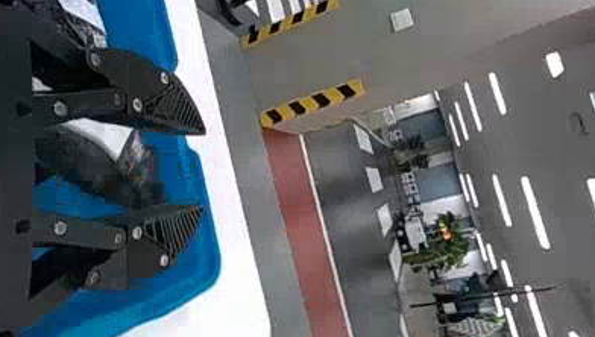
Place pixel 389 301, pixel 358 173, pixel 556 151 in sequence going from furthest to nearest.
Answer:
pixel 358 173
pixel 389 301
pixel 556 151

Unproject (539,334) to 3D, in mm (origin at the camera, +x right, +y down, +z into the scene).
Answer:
(5493, 3779, 7224)

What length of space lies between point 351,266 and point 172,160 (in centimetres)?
382.3

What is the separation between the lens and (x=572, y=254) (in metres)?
4.505

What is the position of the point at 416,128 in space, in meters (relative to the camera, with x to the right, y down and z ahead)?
(4.407, -1.490, 12.007)

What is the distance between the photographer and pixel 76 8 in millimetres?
250

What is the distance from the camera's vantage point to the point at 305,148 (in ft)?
11.681

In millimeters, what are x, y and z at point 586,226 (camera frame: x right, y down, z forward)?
(3537, 716, 3866)

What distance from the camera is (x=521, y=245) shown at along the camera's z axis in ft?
23.449

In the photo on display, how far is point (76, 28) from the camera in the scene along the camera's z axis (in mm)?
243

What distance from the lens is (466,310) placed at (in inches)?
417.66

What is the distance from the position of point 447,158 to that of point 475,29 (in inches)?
443.18

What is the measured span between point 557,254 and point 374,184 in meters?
3.499

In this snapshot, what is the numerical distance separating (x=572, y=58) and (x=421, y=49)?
2189 mm

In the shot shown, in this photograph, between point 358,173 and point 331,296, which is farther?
point 358,173

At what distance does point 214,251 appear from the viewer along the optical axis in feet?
0.918

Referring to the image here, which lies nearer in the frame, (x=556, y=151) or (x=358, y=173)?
(x=556, y=151)

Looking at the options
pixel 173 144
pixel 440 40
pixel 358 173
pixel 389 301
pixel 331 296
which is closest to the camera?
pixel 173 144

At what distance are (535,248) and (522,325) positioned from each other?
363.0cm

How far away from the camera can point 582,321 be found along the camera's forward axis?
15.890ft

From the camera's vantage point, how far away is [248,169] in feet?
7.082

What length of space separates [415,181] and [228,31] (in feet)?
37.640

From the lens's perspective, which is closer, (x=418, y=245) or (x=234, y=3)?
(x=234, y=3)
